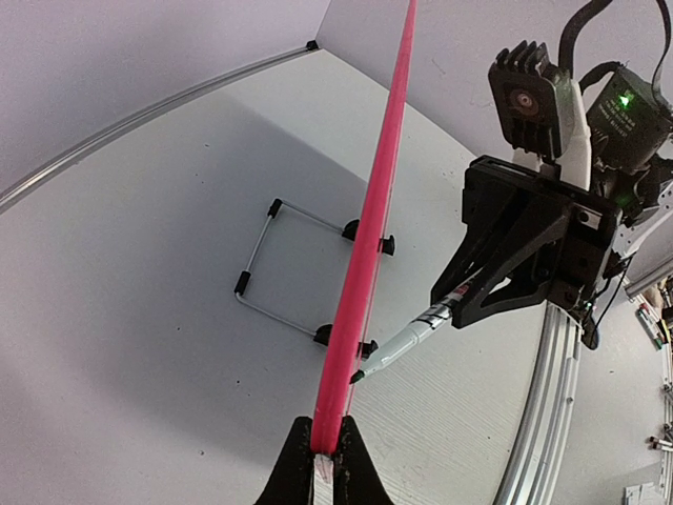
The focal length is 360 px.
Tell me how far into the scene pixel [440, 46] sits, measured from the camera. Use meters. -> 0.674 m or so.
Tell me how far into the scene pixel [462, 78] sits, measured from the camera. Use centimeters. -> 69.0 cm.
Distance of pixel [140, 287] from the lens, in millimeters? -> I'd estimate 349 mm.
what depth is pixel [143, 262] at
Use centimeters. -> Estimated at 36.6 cm.
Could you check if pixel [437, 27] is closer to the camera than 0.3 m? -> No
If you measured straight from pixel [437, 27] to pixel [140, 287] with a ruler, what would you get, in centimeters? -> 73.9 cm
